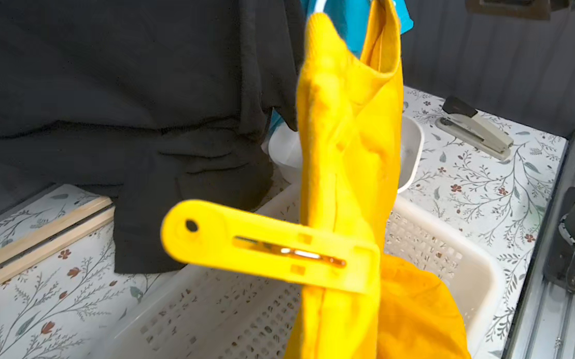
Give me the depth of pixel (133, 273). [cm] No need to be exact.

50cm

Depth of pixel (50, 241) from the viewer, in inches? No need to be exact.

21in

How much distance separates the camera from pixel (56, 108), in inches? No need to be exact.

17in

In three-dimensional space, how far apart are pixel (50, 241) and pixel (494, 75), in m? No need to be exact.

0.87m

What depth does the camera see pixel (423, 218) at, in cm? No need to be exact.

41cm

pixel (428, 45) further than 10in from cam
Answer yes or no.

yes

